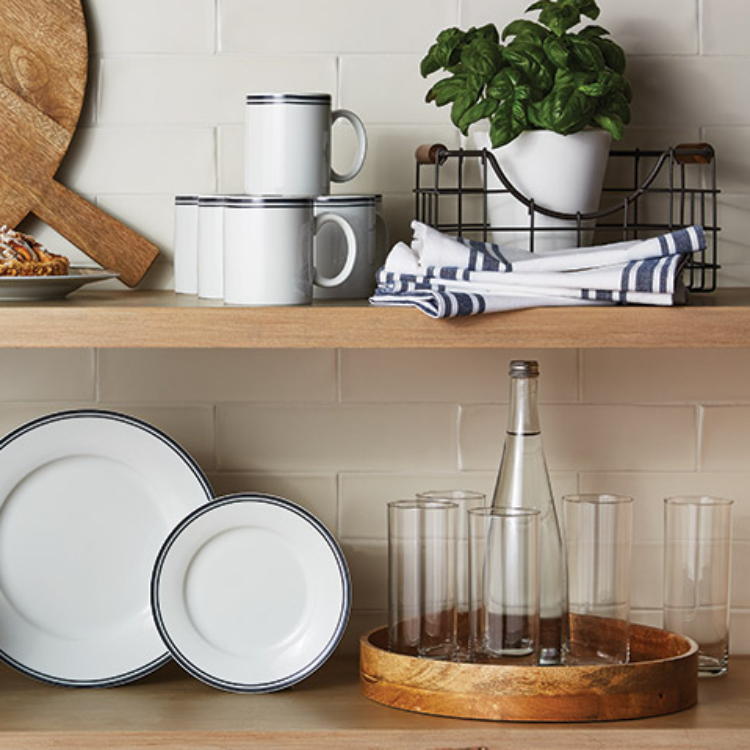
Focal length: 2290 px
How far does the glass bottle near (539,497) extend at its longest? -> approximately 1.0 ft
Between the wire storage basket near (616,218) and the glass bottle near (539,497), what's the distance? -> approximately 1.1 ft
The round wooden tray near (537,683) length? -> approximately 1.0 ft
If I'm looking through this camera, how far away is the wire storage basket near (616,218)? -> approximately 7.8 ft
